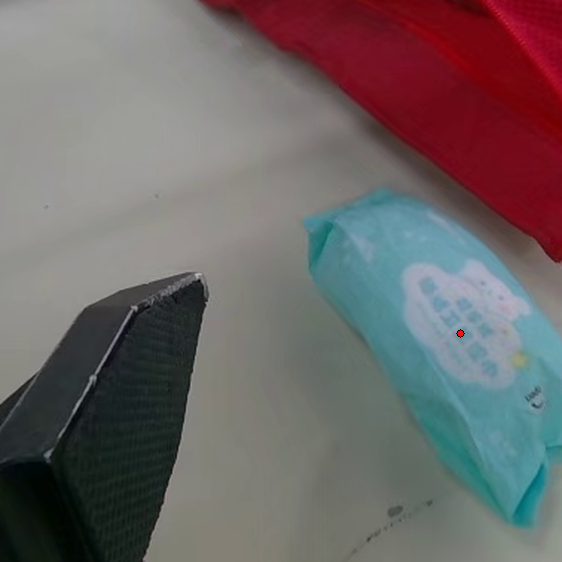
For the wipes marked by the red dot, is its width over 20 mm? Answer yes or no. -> Yes
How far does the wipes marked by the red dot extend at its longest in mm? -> About 92 mm
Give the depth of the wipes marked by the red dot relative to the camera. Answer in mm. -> About 149 mm
